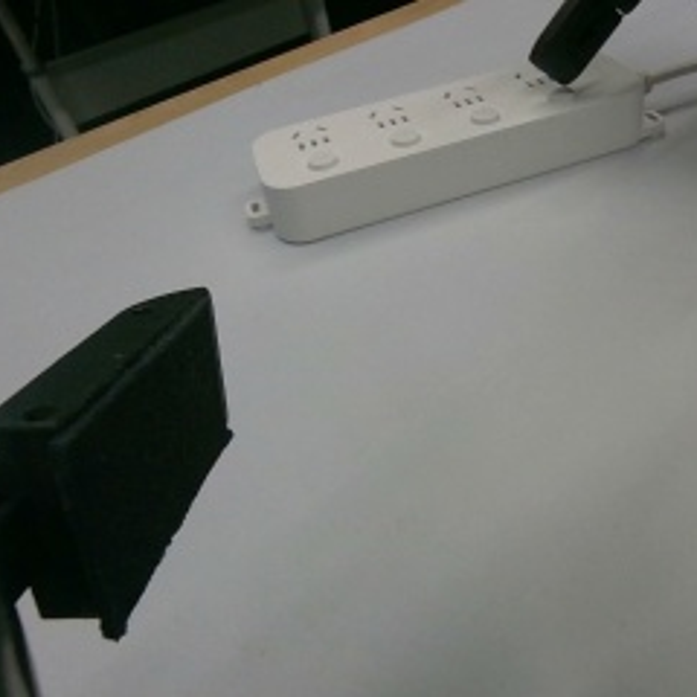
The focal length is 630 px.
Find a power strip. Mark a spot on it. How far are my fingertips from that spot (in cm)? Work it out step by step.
Where the fingertips would meet: pixel (495, 360), depth ≈ 11.2 cm
Power strip: pixel (358, 166), depth ≈ 29.7 cm
Ahead = object depth - fingertip depth = 29.7 - 11.2 = 18.5 cm
Right of the fingertips ≈ -4.8 cm
Down from the fingertips ≈ -8.8 cm
Total distance = √(ahead² + right² + down²) = √(18.5² + (-4.8)² + (-8.8)²) = 21.0 cm
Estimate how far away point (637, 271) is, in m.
0.267
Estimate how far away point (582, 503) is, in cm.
19.2
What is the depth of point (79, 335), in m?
0.285
